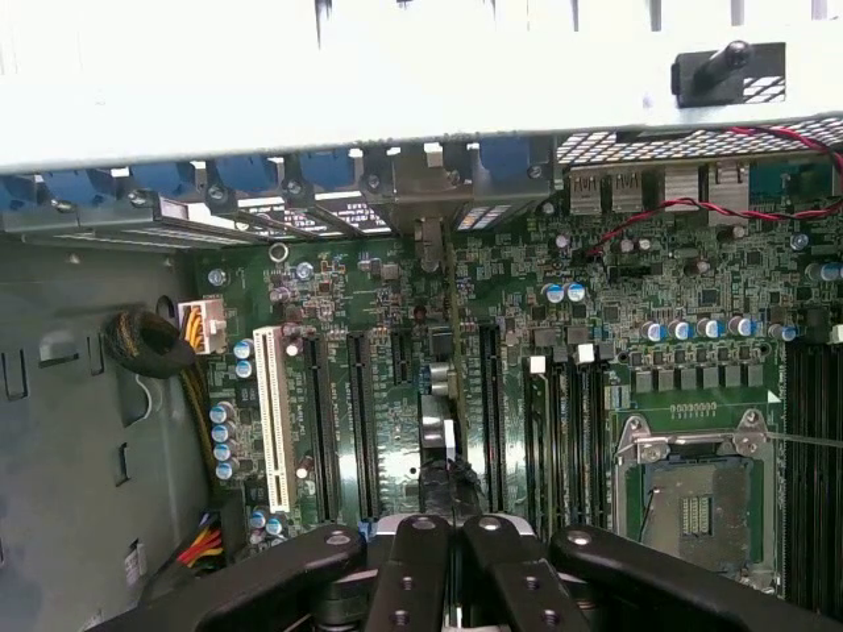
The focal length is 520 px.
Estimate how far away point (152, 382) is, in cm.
20.3
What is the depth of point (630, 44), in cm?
8.8
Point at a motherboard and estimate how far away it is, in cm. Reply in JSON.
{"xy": [619, 389], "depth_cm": 24.3}
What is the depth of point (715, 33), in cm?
8.8
